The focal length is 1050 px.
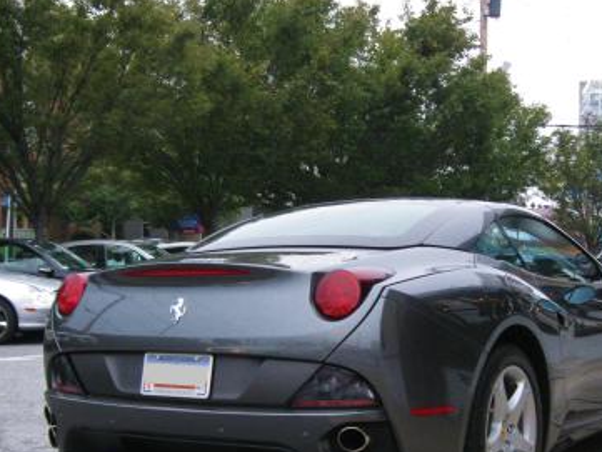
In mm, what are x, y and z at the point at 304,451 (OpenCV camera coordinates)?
(12, 820, 3793)

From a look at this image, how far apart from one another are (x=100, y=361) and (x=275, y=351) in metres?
0.83

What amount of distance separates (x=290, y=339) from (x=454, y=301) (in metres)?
0.70

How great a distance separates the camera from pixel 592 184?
38573 millimetres

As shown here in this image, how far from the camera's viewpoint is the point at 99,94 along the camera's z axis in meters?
19.5

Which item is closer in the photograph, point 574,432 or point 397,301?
point 397,301

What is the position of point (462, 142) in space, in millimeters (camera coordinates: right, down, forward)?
(4271, -2200, 27657)

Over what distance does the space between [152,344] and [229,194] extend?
22.5 meters

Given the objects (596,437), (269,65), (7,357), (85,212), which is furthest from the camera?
(85,212)

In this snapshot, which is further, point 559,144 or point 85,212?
point 85,212

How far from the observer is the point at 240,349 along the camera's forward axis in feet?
13.0

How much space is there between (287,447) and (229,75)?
769 inches

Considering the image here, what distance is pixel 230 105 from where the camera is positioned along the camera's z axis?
76.5 ft

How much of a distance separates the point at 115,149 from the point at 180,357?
16.7 metres

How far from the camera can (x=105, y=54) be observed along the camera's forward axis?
63.7 ft

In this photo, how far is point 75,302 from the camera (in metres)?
4.53

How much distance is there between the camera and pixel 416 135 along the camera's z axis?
2670 centimetres

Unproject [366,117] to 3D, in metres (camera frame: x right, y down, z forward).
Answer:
(1.64, -2.73, 26.48)

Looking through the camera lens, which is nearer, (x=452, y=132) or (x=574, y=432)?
(x=574, y=432)

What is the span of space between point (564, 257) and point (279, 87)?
19.5m

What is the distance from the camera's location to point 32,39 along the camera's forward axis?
738 inches

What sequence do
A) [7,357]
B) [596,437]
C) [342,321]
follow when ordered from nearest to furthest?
[342,321] < [596,437] < [7,357]

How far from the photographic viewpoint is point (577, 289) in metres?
5.24
